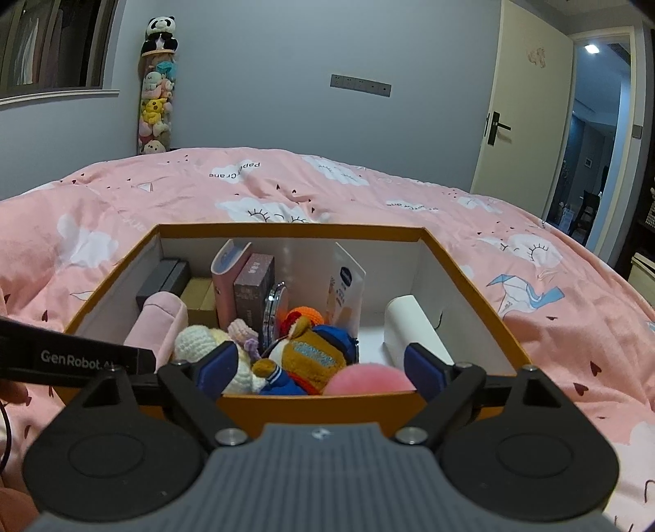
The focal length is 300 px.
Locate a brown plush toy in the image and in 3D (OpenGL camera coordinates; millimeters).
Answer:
(311, 360), at (-9, -64, -226)

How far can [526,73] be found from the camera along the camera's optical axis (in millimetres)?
1586

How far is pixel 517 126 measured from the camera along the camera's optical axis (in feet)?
5.92

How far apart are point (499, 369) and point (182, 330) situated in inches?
9.03

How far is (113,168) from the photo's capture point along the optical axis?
2.603 feet

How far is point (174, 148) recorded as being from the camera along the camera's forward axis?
2107mm

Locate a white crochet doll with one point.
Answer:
[205,348]

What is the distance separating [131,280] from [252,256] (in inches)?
4.89

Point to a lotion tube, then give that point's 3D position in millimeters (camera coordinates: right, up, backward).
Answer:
[346,287], at (20, -10, -269)

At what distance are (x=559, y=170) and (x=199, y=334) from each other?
115.11 inches

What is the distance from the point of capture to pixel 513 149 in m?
1.90

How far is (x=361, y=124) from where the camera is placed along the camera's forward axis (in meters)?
2.03

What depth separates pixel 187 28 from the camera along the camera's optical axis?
1611 millimetres

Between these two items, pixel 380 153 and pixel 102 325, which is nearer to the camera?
pixel 102 325

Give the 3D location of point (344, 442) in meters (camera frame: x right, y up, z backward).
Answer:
(0.004, -0.032, -0.052)

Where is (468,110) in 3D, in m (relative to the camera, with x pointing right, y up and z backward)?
(1.076, 1.227, -1.861)

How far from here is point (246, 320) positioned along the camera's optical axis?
0.28 m

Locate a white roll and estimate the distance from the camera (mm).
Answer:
(414, 332), 264 mm

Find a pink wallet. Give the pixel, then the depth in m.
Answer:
[157, 327], 0.205 m

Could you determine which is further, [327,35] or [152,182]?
[327,35]

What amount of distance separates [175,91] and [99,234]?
215.4cm

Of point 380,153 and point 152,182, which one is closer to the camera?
point 152,182

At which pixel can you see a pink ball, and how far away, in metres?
(369,381), 0.201 metres
